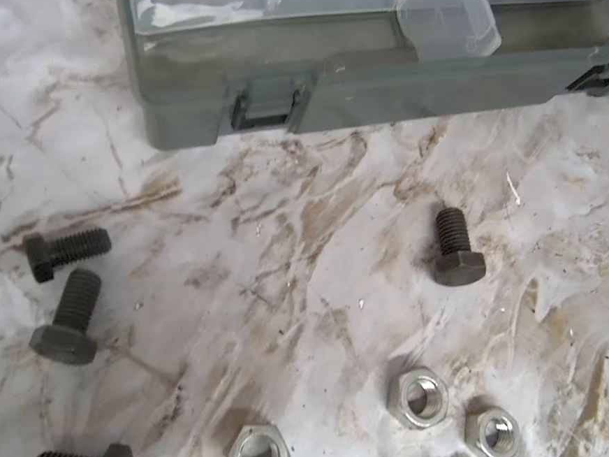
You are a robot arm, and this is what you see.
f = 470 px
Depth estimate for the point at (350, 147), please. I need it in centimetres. around 25 cm
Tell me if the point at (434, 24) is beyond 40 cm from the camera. no
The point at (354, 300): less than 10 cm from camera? no
